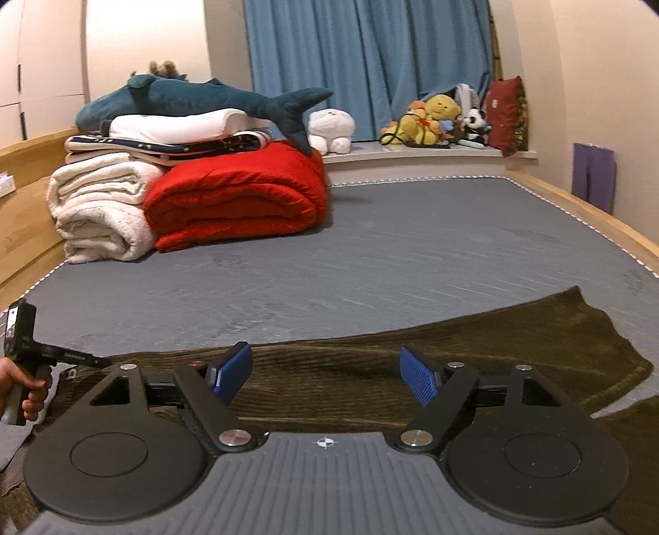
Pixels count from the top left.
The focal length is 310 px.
foreground pick, the blue curtain near (370,61) vs the point at (106,352) = point at (106,352)
the folded red quilt near (239,198) distance from the point at (124,204) (centimeters) = 52.5
pixel of the rolled cream blanket = (98,210)
depth order the point at (318,98) vs the grey quilted mattress near (412,255) - farther = point at (318,98)
depth order the point at (277,267) vs the point at (528,208) - farther = point at (528,208)
the point at (256,401) observed depth (centimeters) = 37.3
